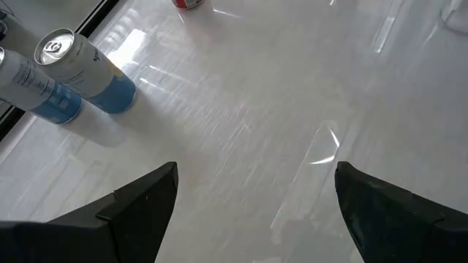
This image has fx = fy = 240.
Query: My hand camera: how far up or down to the can at (70, 59) from my aim in millimetres? Positive means up.
Result: 43
Query: What is the remaining forward travel for the fingers to reach the can at (70, 59) in millimetres?
Result: 190
Query: In which lateral direction, left or right, does the can at (70, 59) sit relative to the gripper?
Result: left
